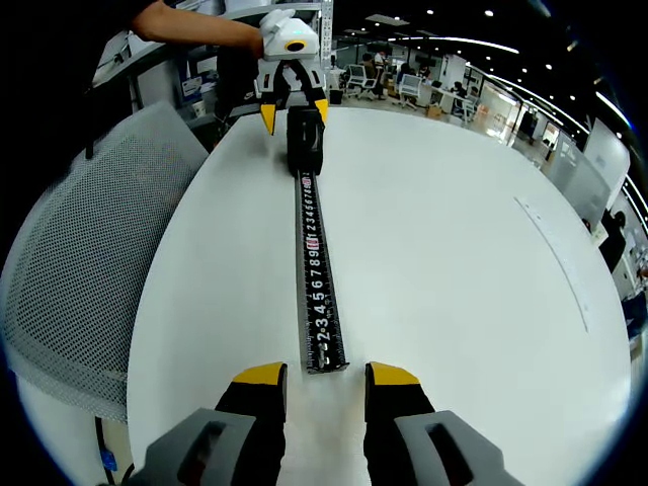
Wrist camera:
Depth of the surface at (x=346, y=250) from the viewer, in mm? 191 mm or so.
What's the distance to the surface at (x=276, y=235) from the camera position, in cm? 19.9 cm or so.
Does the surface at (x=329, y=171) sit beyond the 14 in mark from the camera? no
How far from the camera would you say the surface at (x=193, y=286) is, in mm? It's about 162 mm away.
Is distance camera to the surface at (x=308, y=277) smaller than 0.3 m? yes
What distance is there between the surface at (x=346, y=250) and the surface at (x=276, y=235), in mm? The distance is about 67 mm.
